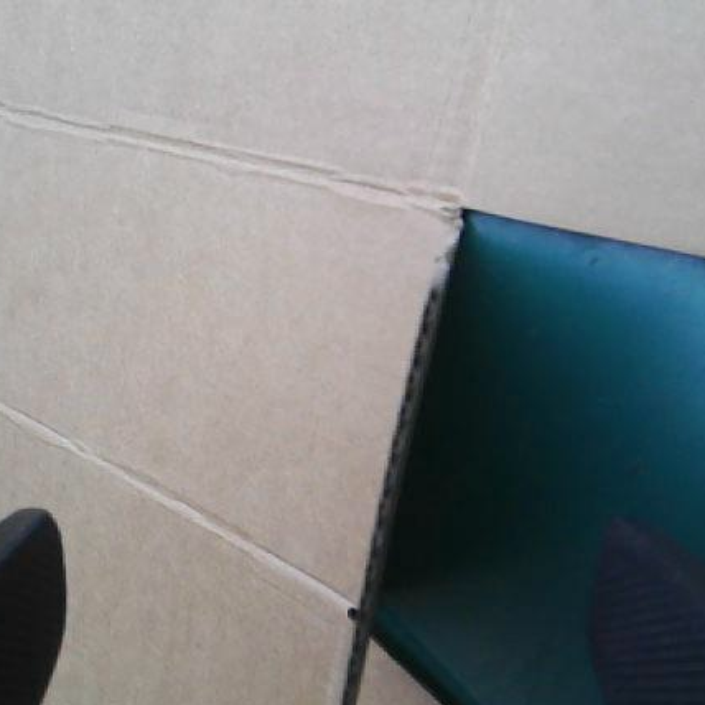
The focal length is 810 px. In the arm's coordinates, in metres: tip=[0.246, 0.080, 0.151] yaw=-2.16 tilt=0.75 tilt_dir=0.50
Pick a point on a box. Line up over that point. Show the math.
Box: at (124, 297)
Spot straight below the gripper: (527, 500)
Gap right in the image ~ -0.131 m
Gap up in the image ~ 0.043 m
Image right, in the arm's axes = (cos(yaw), sin(yaw)) = (cos(-2.16), sin(-2.16)) = (-0.556, -0.831)
Image up, in the arm's axes = (-sin(yaw), cos(yaw)) = (0.831, -0.556)
Move = gap right * image right + gap up * image up = -0.131 * (-0.556, -0.831) + 0.043 * (0.831, -0.556) = (0.109, 0.085) m
Target = tip + move = (0.246, 0.080) + (0.109, 0.085) = (0.355, 0.165) m
Distance to move = sqrt(0.109**2 + 0.085**2) = 0.138 m
Lined up before the move (within 0.02 m)? 0.138 >= 0.02, so no
